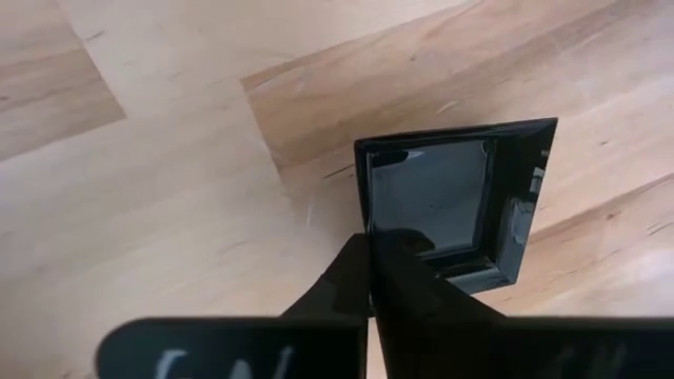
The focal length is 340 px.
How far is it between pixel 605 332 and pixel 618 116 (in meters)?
0.125

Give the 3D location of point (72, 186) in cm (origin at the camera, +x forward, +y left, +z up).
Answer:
(8.5, 6.7, 0.1)

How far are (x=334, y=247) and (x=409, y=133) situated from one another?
45 mm

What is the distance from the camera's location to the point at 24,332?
9.8cm

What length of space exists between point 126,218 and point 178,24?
0.052 m

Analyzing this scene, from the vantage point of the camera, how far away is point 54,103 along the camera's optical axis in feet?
0.249

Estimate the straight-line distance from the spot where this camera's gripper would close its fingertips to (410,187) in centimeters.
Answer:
2.4

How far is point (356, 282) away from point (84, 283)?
81mm

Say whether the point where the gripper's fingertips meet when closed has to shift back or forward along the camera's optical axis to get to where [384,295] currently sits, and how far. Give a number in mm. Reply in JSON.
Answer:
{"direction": "back", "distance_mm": 27}

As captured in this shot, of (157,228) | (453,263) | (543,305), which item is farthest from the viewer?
(543,305)

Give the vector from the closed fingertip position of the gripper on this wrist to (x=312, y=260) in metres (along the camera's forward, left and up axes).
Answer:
(0.005, 0.019, -0.004)

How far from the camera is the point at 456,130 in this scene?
9.9 centimetres

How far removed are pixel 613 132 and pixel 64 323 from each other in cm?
19.6

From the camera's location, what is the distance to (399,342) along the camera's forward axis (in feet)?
0.235

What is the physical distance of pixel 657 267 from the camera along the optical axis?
6.99 inches

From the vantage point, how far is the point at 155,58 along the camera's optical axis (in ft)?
0.254

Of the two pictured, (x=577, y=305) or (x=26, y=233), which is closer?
(x=26, y=233)

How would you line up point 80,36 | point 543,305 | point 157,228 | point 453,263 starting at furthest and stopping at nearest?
1. point 543,305
2. point 453,263
3. point 157,228
4. point 80,36

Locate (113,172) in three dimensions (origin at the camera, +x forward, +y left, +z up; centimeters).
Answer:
(8.6, 5.7, 0.5)

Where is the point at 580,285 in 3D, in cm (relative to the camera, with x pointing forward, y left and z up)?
(16.6, -11.9, -4.6)

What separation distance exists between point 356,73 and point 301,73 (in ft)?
0.049

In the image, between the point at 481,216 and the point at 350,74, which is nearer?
the point at 350,74

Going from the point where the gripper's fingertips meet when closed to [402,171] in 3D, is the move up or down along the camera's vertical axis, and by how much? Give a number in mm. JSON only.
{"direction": "up", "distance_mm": 25}

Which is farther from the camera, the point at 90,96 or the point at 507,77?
the point at 507,77

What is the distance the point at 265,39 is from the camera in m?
0.082

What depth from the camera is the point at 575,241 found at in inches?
5.87

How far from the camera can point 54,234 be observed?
88 mm
